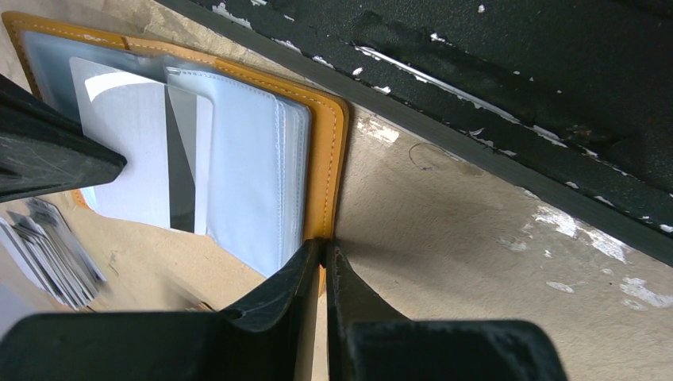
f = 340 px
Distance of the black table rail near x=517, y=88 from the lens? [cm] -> 8.5cm.
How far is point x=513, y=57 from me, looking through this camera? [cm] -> 8.1cm.
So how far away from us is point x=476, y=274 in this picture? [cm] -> 12.2cm.
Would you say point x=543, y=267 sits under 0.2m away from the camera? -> Yep.
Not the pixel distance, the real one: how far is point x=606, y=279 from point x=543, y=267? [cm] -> 1.7cm.
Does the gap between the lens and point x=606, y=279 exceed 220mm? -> Nope.
